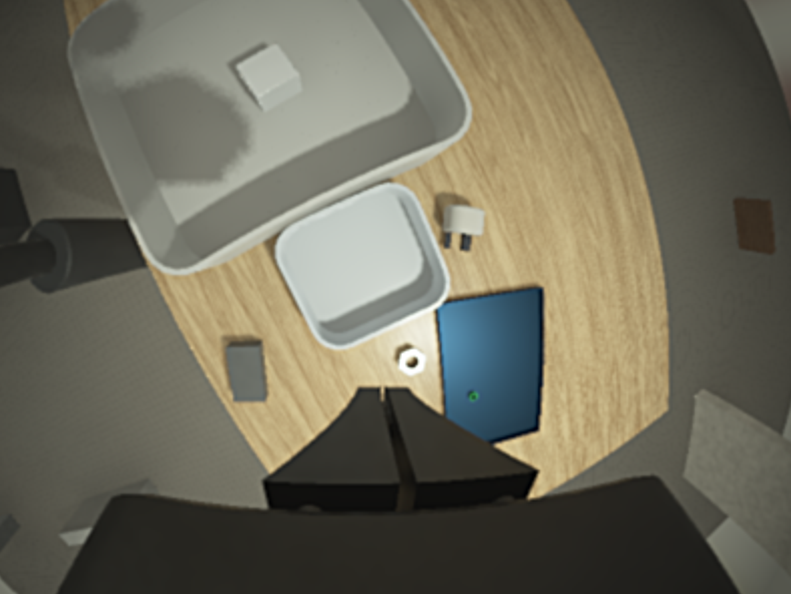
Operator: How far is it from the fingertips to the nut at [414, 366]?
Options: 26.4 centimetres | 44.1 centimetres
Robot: 26.4 centimetres
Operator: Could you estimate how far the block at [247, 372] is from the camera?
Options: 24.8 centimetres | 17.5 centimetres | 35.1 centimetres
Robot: 35.1 centimetres
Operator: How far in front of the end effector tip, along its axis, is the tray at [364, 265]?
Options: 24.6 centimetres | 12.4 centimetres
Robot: 24.6 centimetres
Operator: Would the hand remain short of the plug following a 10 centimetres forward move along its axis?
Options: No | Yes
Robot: Yes
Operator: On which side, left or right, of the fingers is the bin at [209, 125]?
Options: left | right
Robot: left
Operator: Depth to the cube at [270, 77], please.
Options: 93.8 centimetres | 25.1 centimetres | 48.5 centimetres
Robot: 25.1 centimetres
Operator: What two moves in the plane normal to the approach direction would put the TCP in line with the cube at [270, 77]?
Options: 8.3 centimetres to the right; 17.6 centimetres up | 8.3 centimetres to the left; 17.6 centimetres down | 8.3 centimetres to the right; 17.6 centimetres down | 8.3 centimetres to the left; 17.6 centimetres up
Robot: 8.3 centimetres to the left; 17.6 centimetres up
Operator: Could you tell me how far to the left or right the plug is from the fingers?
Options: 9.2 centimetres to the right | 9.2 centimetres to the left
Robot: 9.2 centimetres to the right
